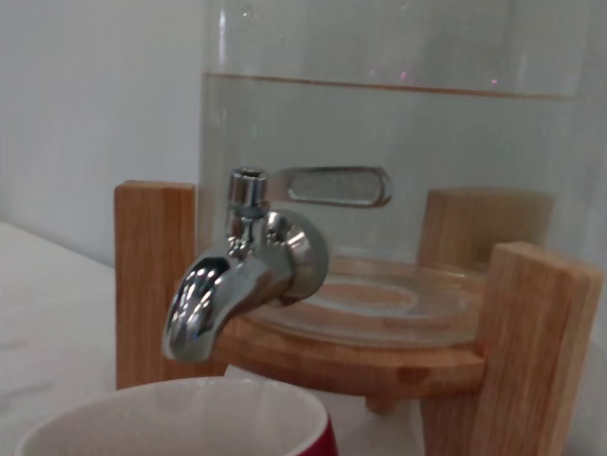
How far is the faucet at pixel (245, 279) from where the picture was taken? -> 18.2 cm, roughly.
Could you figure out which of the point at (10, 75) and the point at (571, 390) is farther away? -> The point at (10, 75) sits farther back.
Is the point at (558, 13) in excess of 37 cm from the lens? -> nope
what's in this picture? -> a glass drink dispenser with a shiny metal tap sits on a wooden stand, with a cup that's white inside and red outside in front of it.
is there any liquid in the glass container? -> yes, it's partly filled with a clear liquid.
